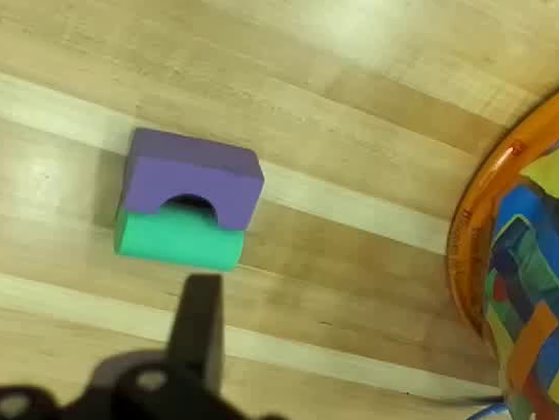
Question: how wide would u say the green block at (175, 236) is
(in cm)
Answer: 3.5 centimeters, roughly.

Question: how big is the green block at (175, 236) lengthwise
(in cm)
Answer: Probably 7.5 centimeters.

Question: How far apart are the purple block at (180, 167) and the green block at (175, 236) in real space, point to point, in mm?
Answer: Around 45 millimeters.

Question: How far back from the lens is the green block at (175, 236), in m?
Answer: Estimated at 0.445 meters.

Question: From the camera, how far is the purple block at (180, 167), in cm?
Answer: It's roughly 42.4 centimeters from the lens.

